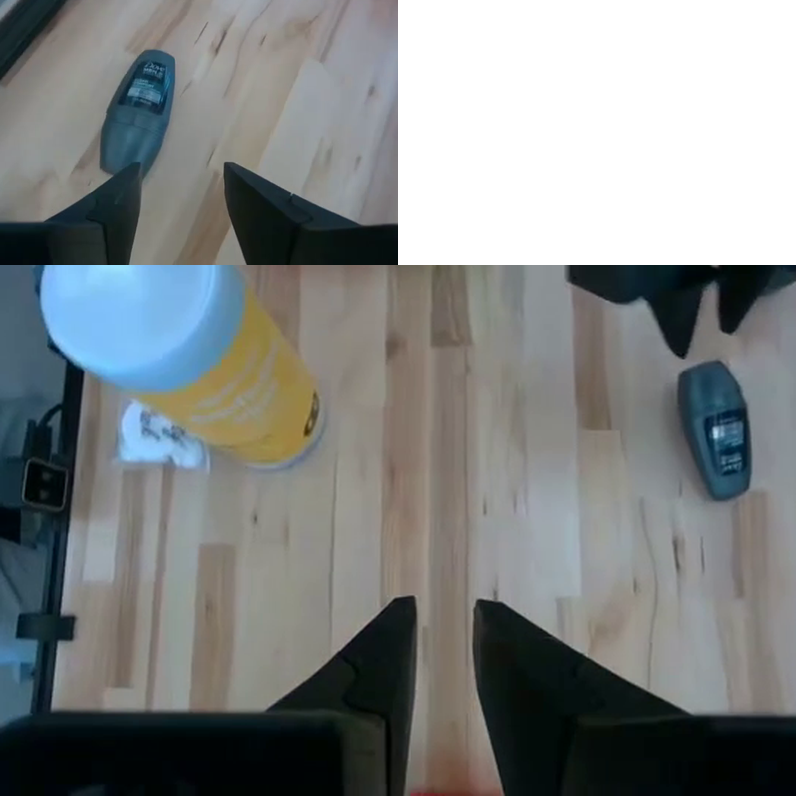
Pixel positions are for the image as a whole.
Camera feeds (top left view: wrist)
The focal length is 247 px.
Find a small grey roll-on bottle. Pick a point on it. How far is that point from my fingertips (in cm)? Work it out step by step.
Where the fingertips would meet: at (187, 173), depth ≈ 11.0 cm
Small grey roll-on bottle: at (140, 109), depth ≈ 16.9 cm
Ahead = object depth - fingertip depth = 16.9 - 11.0 = 5.9 cm
Right of the fingertips ≈ -2.6 cm
Down from the fingertips ≈ -3.3 cm
Distance = √(ahead² + right² + down²) = √(5.9² + (-2.6)² + (-3.3)²) = 7.2 cm
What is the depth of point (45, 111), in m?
0.20
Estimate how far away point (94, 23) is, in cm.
23.0
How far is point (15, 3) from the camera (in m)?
0.21
